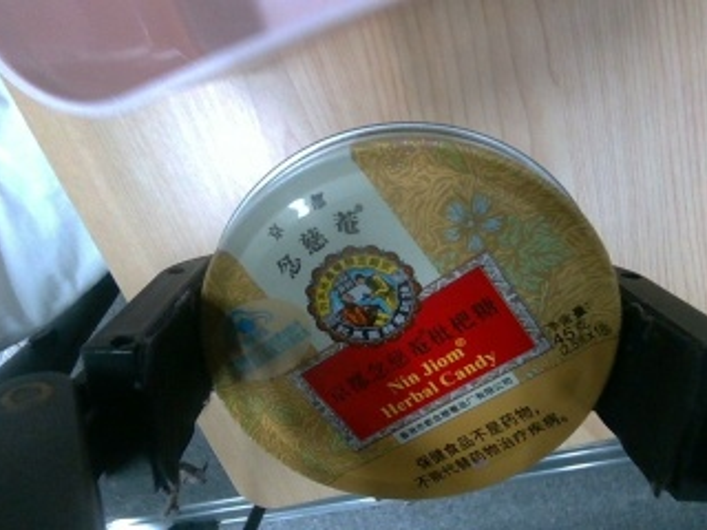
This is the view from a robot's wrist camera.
### Find the Nin Jiom herbal candy tin. Give the pixel, then the depth in centimeters.
(416, 308), 7.8 centimetres

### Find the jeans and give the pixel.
not in the image

### What's the camera depth reading for pixel (513, 325)?
approximately 7.9 centimetres

